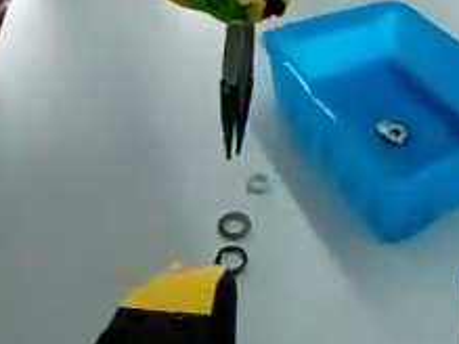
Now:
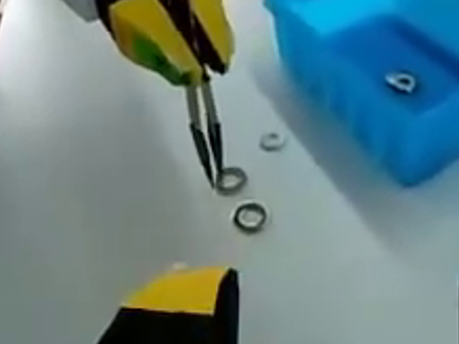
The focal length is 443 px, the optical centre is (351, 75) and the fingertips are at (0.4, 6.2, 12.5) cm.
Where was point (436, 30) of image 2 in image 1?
[434, 79]
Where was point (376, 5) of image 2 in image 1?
[375, 47]
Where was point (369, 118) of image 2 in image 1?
[356, 174]
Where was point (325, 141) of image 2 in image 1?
[311, 190]
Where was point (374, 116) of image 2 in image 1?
[360, 173]
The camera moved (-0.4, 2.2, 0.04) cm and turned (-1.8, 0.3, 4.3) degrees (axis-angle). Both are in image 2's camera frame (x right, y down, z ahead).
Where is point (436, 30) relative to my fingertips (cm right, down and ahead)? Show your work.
Same point in image 1: (434, 79)
Lens distortion: small
Corrected for the turn = (434, 79) rotated by (1.8, -0.3, -4.3) degrees = (431, 59)
Disparity in y = 59 − 30 = 29 px
Pixels from centre = 59 − 75 = -16 px
Depth = (focal length × move down − pixels from centre × move ahead) / disparity = (443 × 2.2 − (-16) × 0.04) / 29 = (974.6 − (-0.64)) / 29 = 975.24 / 29 = 33.6 cm
Right of the camera = (x − centre x) × depth / focal length = (436 − 351) × 33.6 / 443 = 6.4 cm
Down from the camera = (y − centre y) × depth / focal length = (30 − 75) × 33.6 / 443 = -3.4 cm
Offset = (right, down, depth) − fingertips = (6.4, -3.4, 33.6) − (0.4, 6.2, 12.5) = (6.0, -9.6, 21.1) cm
Between the fingers? no
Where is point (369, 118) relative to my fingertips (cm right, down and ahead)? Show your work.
Same point in image 1: (356, 174)
Lens distortion: small
Corrected for the turn = (356, 174) rotated by (1.8, -0.3, -4.3) degrees = (360, 159)
Disparity in y = 159 − 118 = 41 px
Pixels from centre = 159 − 75 = 84 px
Depth = (focal length × move down − pixels from centre × move ahead) / disparity = (443 × 2.2 − 84 × 0.04) / 41 = (974.6 − 3.36) / 41 = 971.24 / 41 = 23.7 cm
Right of the camera = (x − centre x) × depth / focal length = (369 − 351) × 23.7 / 443 = 1.0 cm
Down from the camera = (y − centre y) × depth / focal length = (118 − 75) × 23.7 / 443 = 2.3 cm
Offset = (right, down, depth) − fingertips = (1.0, 2.3, 23.7) − (0.4, 6.2, 12.5) = (0.6, -3.9, 11.2) cm
Between the fingers? no
